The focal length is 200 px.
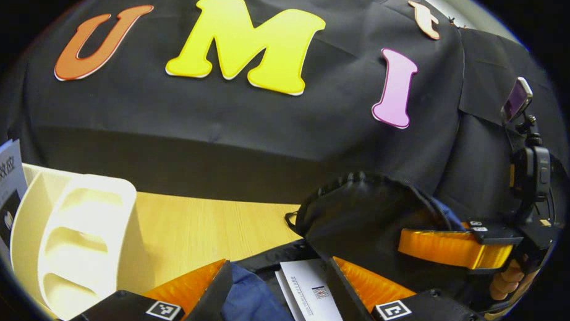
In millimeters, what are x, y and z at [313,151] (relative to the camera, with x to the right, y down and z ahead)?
(79, -30, 537)

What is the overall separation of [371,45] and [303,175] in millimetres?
517

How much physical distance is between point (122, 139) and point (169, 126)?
5.52 inches

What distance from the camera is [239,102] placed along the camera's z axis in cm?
44.8

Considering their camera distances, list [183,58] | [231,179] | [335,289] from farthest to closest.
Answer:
[231,179] > [183,58] > [335,289]

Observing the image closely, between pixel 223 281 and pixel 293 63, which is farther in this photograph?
pixel 293 63

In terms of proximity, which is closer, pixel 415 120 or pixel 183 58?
pixel 183 58

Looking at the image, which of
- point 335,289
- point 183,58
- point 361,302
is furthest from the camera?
point 183,58

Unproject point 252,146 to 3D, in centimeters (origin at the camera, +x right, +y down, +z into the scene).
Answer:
(-8.1, -4.1, 48.7)

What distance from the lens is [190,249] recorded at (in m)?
0.312

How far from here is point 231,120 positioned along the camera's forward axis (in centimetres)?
45.5

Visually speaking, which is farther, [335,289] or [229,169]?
[229,169]

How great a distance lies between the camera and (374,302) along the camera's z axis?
6.5 centimetres

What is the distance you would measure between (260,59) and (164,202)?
18.62 inches

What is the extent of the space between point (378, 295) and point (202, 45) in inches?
21.97

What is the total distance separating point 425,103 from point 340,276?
73.4 centimetres

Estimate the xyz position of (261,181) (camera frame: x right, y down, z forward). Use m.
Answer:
(-0.065, 0.066, 0.538)

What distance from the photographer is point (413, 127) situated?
572 millimetres

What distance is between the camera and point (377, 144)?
1.890 ft

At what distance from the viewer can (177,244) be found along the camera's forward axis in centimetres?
31.1

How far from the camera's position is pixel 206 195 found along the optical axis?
0.503m

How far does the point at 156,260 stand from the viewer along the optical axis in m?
0.257

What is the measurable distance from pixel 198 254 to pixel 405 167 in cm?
69.4
